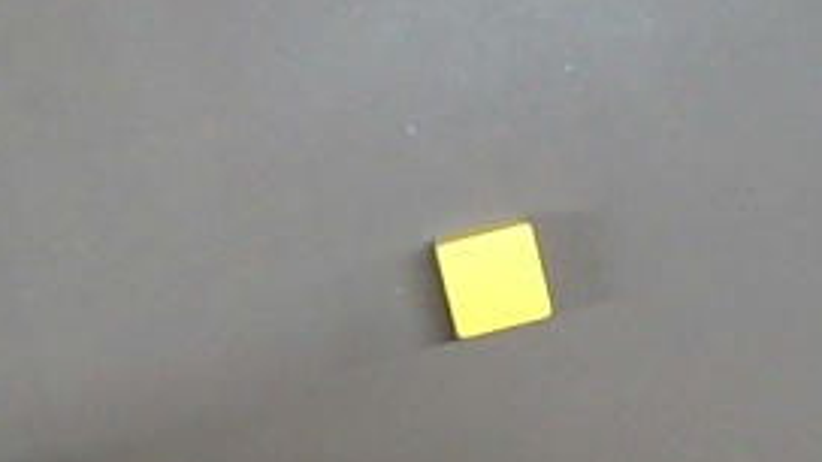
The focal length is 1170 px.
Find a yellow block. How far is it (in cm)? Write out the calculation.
Position in the image: (494, 270)
Opposite edges: (445, 291), (542, 268)
Span in the image = √((542 - 445)² + (291 - 268)²) = 100 px
Real span ≈ 5.1 cm
Depth = focal length · real span / span in the image = 1170 · 5.1 / 100 = 59.7 cm
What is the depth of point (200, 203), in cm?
64.1
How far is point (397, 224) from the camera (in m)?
0.642
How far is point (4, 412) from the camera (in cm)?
66.0
